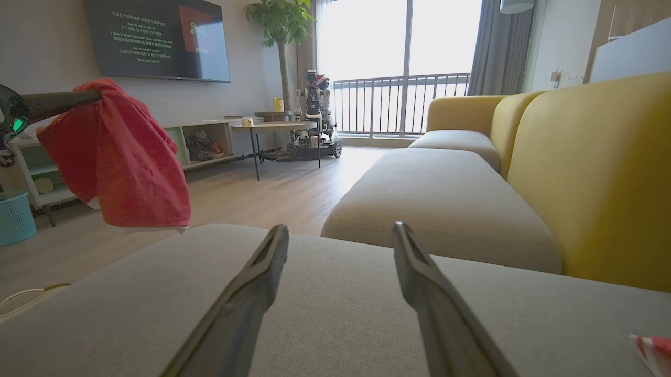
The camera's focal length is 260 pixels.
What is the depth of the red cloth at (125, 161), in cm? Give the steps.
Real size ≈ 13.2 cm
Opposite edges: (78, 197), (165, 131)
Apparent size = √((165 − 78)² + (197 − 131)²) = 109 px
Distance = focal length × real size ÷ apparent size = 260 × 13.2 ÷ 109 = 31.5 cm
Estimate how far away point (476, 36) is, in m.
2.928
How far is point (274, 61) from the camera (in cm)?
335.2
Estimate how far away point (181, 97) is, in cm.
233.9
